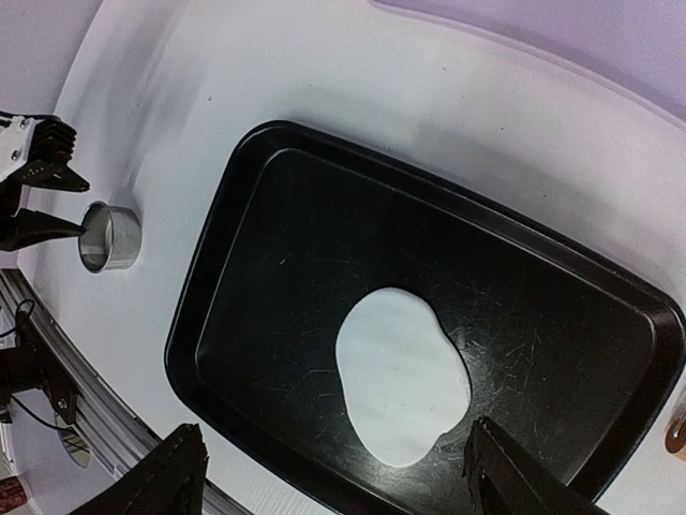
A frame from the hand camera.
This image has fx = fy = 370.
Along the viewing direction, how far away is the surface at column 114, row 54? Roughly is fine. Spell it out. thirty-six centimetres
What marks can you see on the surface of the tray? Fine, light scratches
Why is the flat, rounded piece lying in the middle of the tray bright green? It isn't green; the flat piece on the tray is white.
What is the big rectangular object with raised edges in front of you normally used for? It is normally used for holding food while it bakes in an oven.
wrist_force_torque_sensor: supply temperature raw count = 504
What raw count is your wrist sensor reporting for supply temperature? 504
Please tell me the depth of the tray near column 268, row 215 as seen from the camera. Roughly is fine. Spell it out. twenty-seven centimetres
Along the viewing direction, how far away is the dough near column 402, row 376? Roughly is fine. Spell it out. twenty-three centimetres
